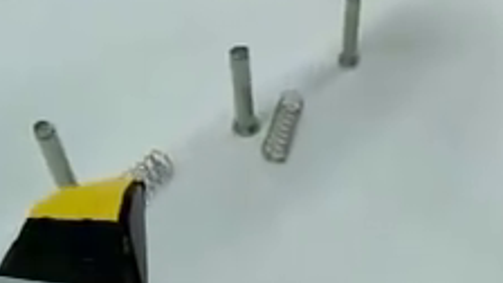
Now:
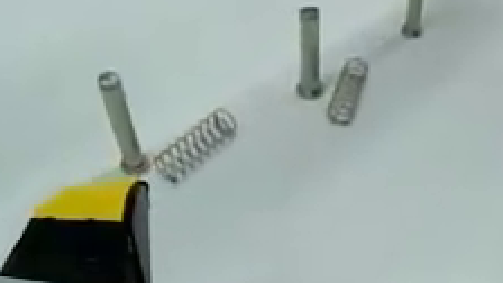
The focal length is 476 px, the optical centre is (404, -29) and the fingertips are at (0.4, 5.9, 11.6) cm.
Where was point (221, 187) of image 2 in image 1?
[161, 229]
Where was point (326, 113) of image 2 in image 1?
[261, 150]
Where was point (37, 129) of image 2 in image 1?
out of view
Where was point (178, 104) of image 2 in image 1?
[119, 142]
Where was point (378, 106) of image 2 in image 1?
[315, 142]
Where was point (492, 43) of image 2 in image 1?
[435, 70]
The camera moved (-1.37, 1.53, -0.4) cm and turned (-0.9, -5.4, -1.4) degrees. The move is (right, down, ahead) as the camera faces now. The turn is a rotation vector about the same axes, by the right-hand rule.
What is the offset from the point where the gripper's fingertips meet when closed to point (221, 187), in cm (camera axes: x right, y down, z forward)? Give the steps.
Match in image 1: (161, 229)
Lens distortion: too large to triangulate
Estimated depth ≈ 20.7 cm
Right of the camera ≈ -9.1 cm
Down from the camera ≈ 10.8 cm
From the fingertips = (right, down, depth) − fingertips = (-9.1, 10.8, 20.7) − (0.4, 5.9, 11.6) = (-9.5, 4.9, 9.1) cm
Is that point where the fingertips would close? no
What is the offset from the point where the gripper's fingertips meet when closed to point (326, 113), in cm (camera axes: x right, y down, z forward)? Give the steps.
Match in image 1: (261, 150)
Lens distortion: too large to triangulate
Estimated depth ≈ 27.2 cm
Right of the camera ≈ -4.6 cm
Down from the camera ≈ 8.5 cm
From the fingertips = (right, down, depth) − fingertips = (-4.6, 8.5, 27.2) − (0.4, 5.9, 11.6) = (-5.0, 2.6, 15.6) cm
Is that point where the fingertips would close? no
